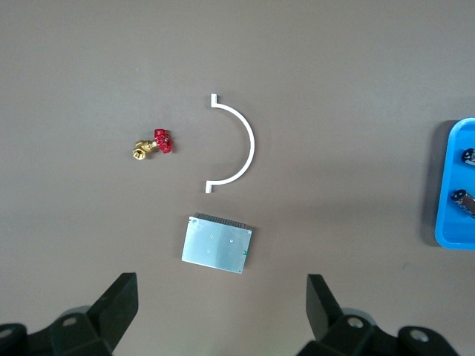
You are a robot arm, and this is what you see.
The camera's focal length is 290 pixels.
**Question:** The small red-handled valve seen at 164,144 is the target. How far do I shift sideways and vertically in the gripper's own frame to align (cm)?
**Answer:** 13.8cm left and 9.9cm up

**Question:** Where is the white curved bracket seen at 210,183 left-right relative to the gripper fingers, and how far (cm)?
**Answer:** 5.0cm left

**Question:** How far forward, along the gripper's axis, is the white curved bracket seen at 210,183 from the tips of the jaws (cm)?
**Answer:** about 42.6cm

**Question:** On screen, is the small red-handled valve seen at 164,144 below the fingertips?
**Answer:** no

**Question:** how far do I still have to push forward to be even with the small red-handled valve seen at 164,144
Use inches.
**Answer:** about 16.1in

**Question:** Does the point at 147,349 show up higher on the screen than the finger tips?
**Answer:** no

